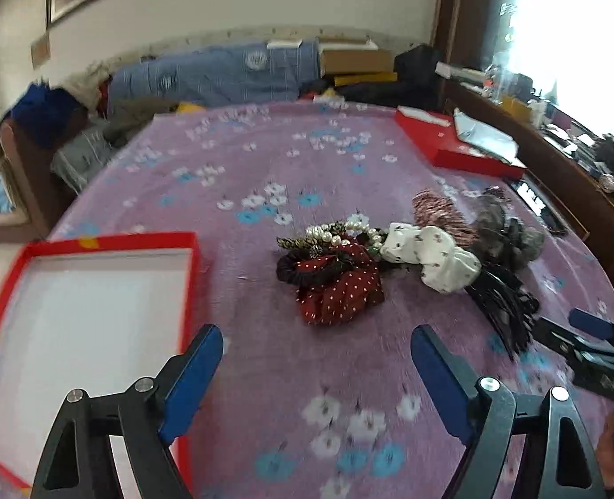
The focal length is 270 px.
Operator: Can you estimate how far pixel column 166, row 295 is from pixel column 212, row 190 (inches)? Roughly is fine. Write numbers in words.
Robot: Seven inches
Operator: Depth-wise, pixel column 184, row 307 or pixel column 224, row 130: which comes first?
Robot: Pixel column 184, row 307
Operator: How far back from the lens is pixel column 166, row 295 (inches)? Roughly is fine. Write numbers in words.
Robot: Nine inches
